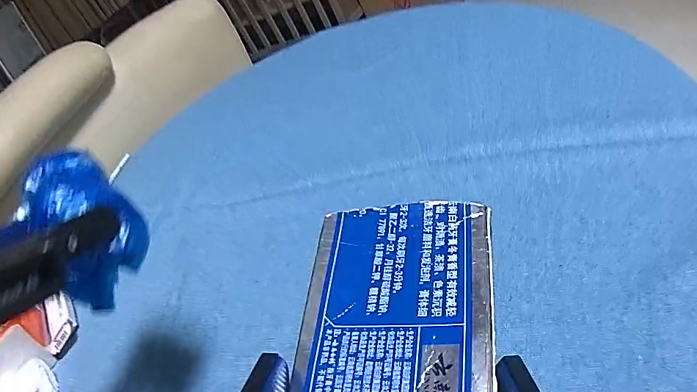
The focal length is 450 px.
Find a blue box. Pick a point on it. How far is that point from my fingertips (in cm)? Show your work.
Where the fingertips would meet: at (389, 367), depth: about 12.9 cm
Blue box: at (392, 390), depth: about 11.1 cm
Forward = object depth - fingertip depth = 11.1 - 12.9 = -1.8 cm
Right of the fingertips: about 0.1 cm
Down from the fingertips: about 0.1 cm
Straight-line distance = sqrt(forward^2 + right^2 + down^2) = sqrt((-1.8)^2 + 0.1^2 + 0.1^2) = 1.8 cm
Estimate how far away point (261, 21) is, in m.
2.046
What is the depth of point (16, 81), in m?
0.526
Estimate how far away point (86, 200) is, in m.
0.185
